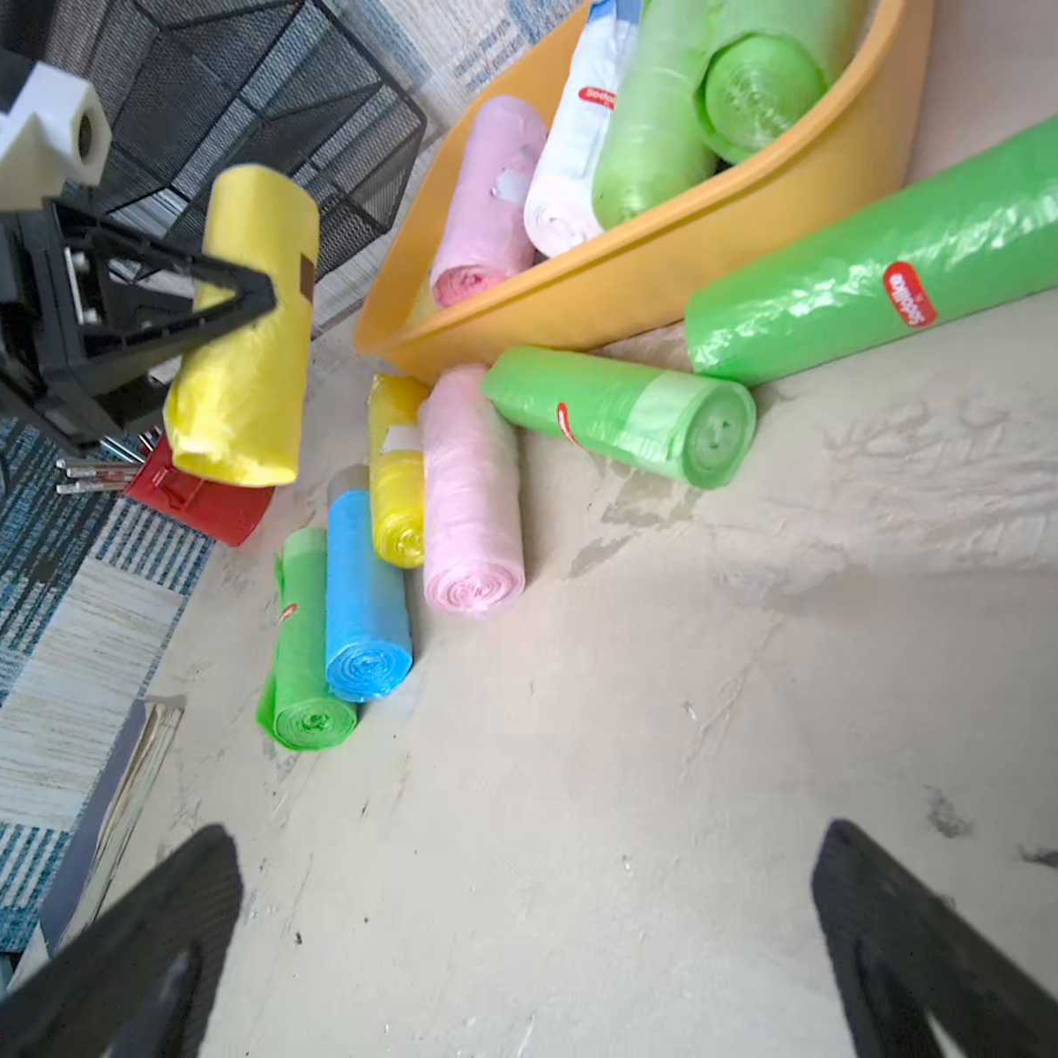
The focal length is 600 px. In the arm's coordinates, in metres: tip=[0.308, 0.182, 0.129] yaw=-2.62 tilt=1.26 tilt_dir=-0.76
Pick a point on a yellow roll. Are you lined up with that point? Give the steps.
Yellow roll: at (242, 367)
Spot straight below the gripper: (801, 945)
Offset right in the image ≈ -0.131 m
Offset up in the image ≈ 0.190 m
Image right, in the arm's axes = (cos(yaw), sin(yaw)) = (cos(-2.62), sin(-2.62)) = (-0.867, -0.498)
Image up, in the arm's axes = (-sin(yaw), cos(yaw)) = (0.498, -0.867)
Move = offset right * image right + offset up * image up = -0.131 * (-0.867, -0.498) + 0.190 * (0.498, -0.867) = (0.208, -0.099) m
Target = tip + move = (0.308, 0.182) + (0.208, -0.099) = (0.516, 0.083) m
Distance to move = sqrt(0.208^2 + (-0.099)^2) = 0.230 m
Lined up (within 0.02 m)? 0.230 >= 0.02, so no
